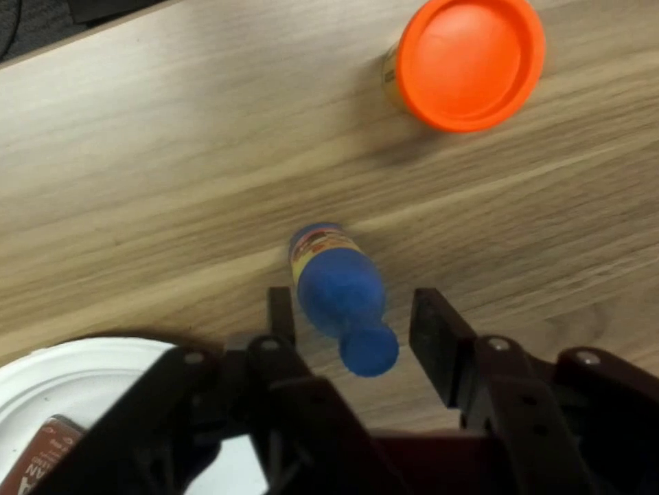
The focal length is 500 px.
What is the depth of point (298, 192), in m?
0.24
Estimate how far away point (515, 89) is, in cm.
18.2
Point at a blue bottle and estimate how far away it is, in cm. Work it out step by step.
Pixel: (338, 279)
Opposite edges: (310, 321), (380, 277)
Apparent size = sqrt((380 - 310)^2 + (321 - 277)^2) = 83 px
Real size ≈ 3.0 cm
Depth = focal length * real size / apparent size = 500 * 3.0 / 83 = 18.1 cm
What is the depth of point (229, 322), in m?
0.26
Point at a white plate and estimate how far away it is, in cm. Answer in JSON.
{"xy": [72, 377], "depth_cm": 25.1}
